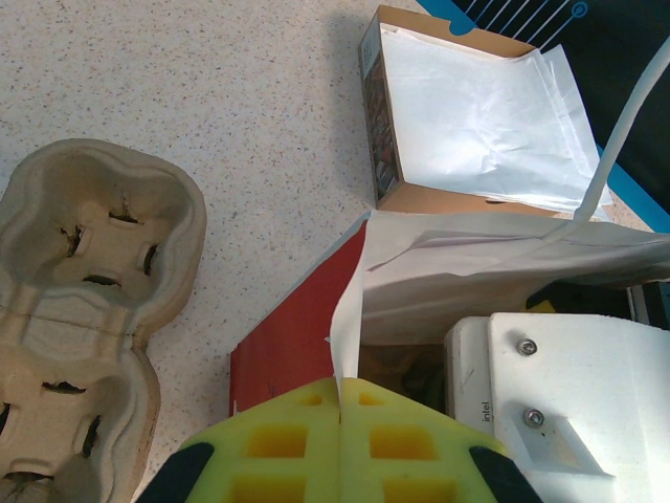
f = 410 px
How far from the camera would you say the surface at [427, 200] is (cm)? No need to be exact.
Answer: around 38 cm
How far from the camera would you say the surface at [38, 362] is (cm)? No need to be exact.
Answer: around 21 cm
How far from the camera would you say the surface at [302, 70] is (cm)? No need to be exact.
Answer: around 43 cm
How far from the camera would you say the surface at [340, 87] is (cm)? No need to be exact.
Answer: around 44 cm
How far from the camera would you say the surface at [562, 445] is (cm)? No need to be exact.
Answer: around 11 cm
How far from the camera would you say the surface at [136, 461] is (cm)? No need to be exact.
Answer: around 20 cm
Give me the range from the camera to the surface at [137, 140]. Report lengths in cm. No need to be exact.
Answer: around 35 cm
